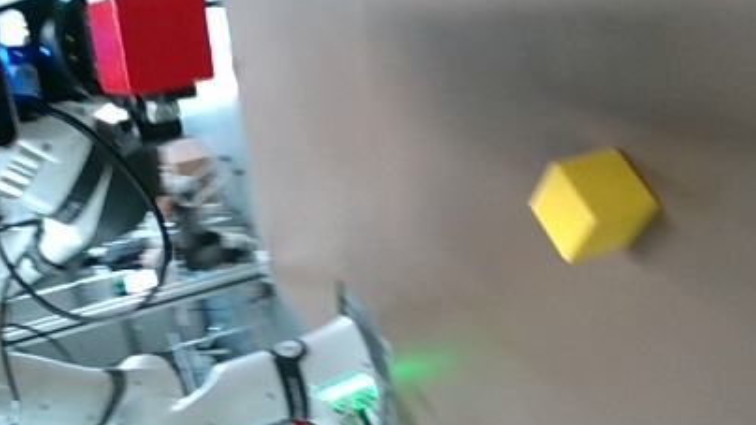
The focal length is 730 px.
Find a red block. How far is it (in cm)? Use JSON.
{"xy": [169, 57], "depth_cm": 42.1}
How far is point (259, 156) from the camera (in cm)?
151.1
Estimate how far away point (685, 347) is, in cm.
46.0
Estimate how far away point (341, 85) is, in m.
0.938
